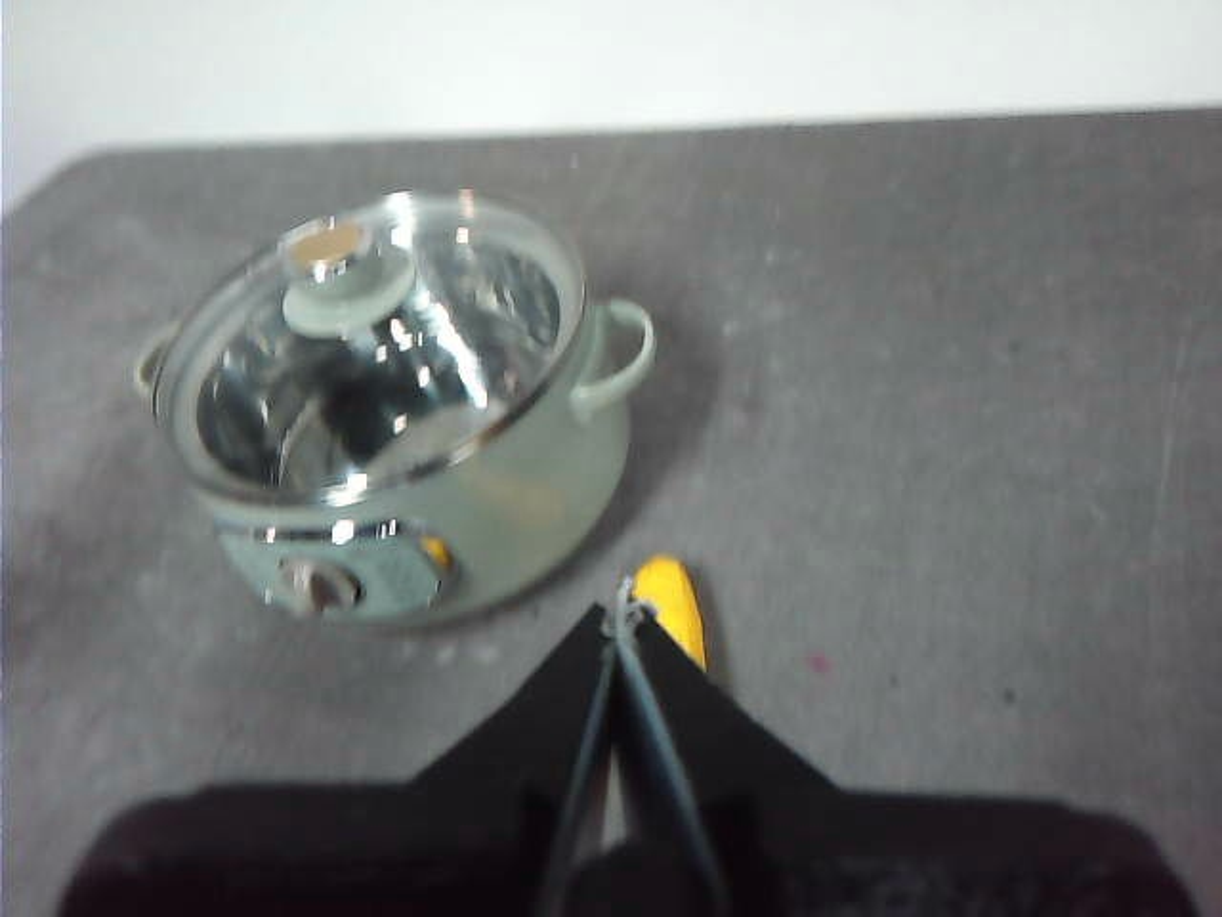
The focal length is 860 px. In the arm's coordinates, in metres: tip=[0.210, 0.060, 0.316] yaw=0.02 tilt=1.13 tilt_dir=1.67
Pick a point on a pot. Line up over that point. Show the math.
Pot: at (518, 497)
Going straight down, the gripper lands: below the picture
Offset right in the picture ≈ -0.088 m
Offset up in the picture ≈ 0.212 m
Picture right, in the arm's axes = (cos(yaw), sin(yaw)) = (cos(0.02), sin(0.02)) = (1.000, 0.020)
Picture up, in the arm's axes = (-sin(yaw), cos(yaw)) = (-0.020, 1.000)
Move = offset right * picture right + offset up * picture up = -0.088 * (1.000, 0.020) + 0.212 * (-0.020, 1.000) = (-0.092, 0.210) m
Target = tip + move = (0.210, 0.060) + (-0.092, 0.210) = (0.118, 0.270) m
Length of the move = sqrt((-0.092)^2 + 0.210^2) = 0.229 m
Lined up to begin with (within 0.02 m)? 0.229 >= 0.02, so no
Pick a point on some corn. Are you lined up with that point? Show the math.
Corn: at (673, 604)
Going straight down, the gripper lands: below the picture
Offset right in the picture ≈ -0.018 m
Offset up in the picture ≈ 0.180 m
Picture right, in the arm's axes = (cos(yaw), sin(yaw)) = (cos(0.02), sin(0.02)) = (1.000, 0.020)
Picture up, in the arm's axes = (-sin(yaw), cos(yaw)) = (-0.020, 1.000)
Move = offset right * picture right + offset up * picture up = -0.018 * (1.000, 0.020) + 0.180 * (-0.020, 1.000) = (-0.022, 0.180) m
Target = tip + move = (0.210, 0.060) + (-0.022, 0.180) = (0.188, 0.240) m
Length of the move = sqrt((-0.022)^2 + 0.180^2) = 0.181 m
Lined up (within 0.02 m)? 0.181 >= 0.02, so no
